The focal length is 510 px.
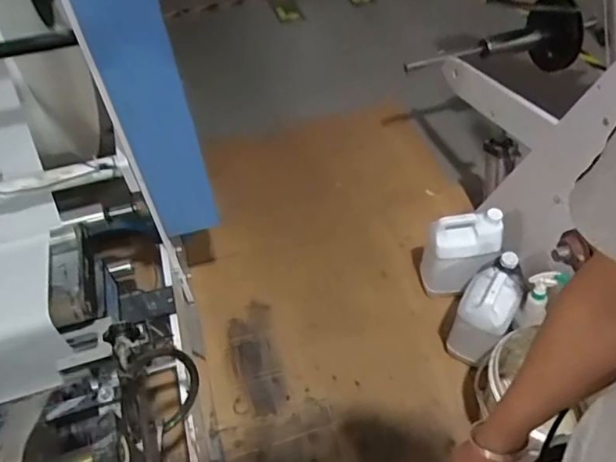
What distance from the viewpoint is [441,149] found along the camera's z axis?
1.834m

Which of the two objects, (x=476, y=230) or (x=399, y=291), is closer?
(x=476, y=230)

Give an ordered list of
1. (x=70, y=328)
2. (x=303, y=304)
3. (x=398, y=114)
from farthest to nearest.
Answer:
1. (x=398, y=114)
2. (x=303, y=304)
3. (x=70, y=328)

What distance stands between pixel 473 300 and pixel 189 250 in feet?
2.787

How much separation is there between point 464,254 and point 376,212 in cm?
41.0

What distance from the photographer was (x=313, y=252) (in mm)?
1530

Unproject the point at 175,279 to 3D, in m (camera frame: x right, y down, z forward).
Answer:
(-0.356, 0.130, 1.382)

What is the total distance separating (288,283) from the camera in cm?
153.0

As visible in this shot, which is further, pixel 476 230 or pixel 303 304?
pixel 303 304

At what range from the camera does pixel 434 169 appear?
1797 mm

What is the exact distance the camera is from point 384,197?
1.702 meters

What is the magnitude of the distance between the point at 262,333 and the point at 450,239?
59.3 centimetres

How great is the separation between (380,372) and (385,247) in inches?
15.99

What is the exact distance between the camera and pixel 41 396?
0.739 meters

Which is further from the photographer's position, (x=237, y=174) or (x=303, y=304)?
(x=237, y=174)

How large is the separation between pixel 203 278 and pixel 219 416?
42.2 centimetres

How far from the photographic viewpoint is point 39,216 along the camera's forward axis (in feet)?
3.833

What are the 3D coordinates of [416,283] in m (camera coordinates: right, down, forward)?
(0.326, 0.156, 1.503)

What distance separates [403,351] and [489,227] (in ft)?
1.371

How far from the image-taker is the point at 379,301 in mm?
1470

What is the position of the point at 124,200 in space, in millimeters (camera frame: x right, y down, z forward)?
(-427, -70, 1200)

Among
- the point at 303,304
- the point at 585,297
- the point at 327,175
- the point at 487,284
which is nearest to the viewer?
the point at 585,297

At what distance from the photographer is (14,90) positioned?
1.122 m
